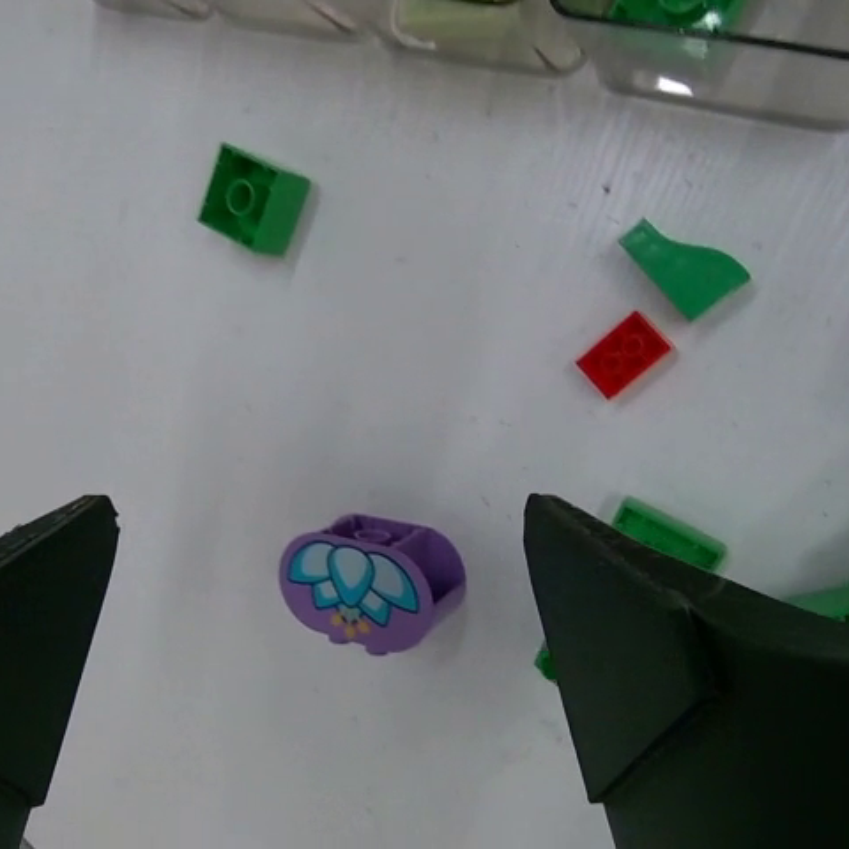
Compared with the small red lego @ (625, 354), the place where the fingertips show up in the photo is lower.
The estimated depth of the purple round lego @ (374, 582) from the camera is 24.0 cm.
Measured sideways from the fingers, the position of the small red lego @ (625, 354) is 9.3 cm to the right.
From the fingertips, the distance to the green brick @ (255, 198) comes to 15.3 cm.
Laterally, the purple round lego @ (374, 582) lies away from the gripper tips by 1.7 cm to the right.
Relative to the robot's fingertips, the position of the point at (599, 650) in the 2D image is lower.
